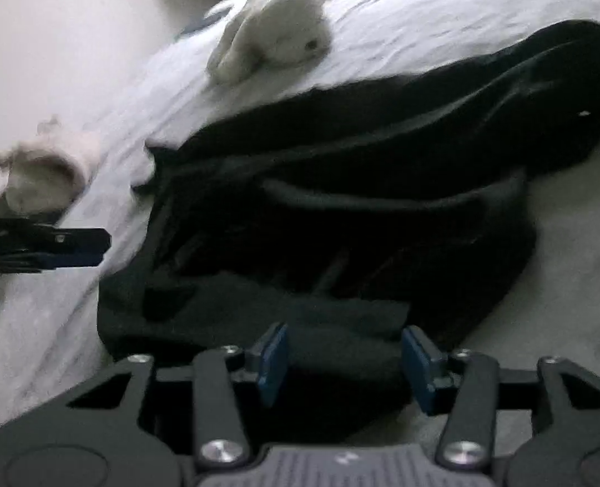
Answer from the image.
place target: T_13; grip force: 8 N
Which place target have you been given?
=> The place target is T_13.
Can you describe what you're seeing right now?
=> A dark piece of clothing lies crumpled on a pale grey sheet in front of my gripper, with a light-coloured plush toy behind it and part of another dark device at the left edge.
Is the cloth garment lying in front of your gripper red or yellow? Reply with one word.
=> Black
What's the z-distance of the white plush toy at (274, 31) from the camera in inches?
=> ~23.1 inches
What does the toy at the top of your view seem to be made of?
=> Soft plush fabric
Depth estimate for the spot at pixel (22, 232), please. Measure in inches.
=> ~9.3 inches
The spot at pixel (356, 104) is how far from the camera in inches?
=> ~13.6 inches
